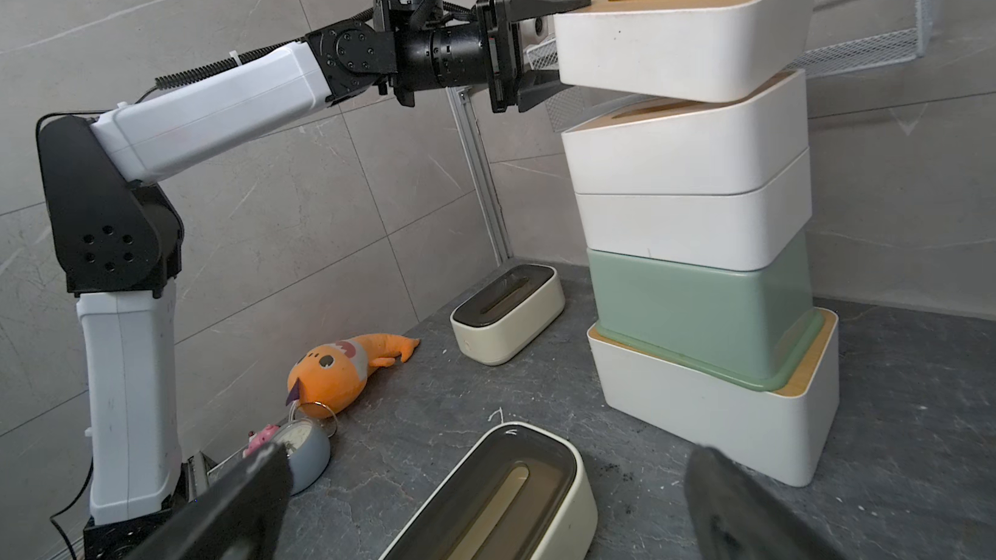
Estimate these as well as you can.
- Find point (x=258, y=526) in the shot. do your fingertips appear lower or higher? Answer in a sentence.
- In the shot, the fingertips appear higher than point (x=258, y=526).
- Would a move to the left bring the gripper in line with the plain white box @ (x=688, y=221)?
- No
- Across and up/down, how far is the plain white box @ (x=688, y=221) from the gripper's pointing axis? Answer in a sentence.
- The sideways and vertical offset from the gripper's axis to the plain white box @ (x=688, y=221) is 16 centimetres to the right and 5 centimetres down.
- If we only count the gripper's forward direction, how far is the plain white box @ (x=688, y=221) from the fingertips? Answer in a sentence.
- Counting only the direction the gripper points, the plain white box @ (x=688, y=221) is ahead of the jaw tips by 24 centimetres.
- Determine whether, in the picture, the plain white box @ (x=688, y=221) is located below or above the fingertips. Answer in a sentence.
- In the picture, the plain white box @ (x=688, y=221) is above the fingertips.
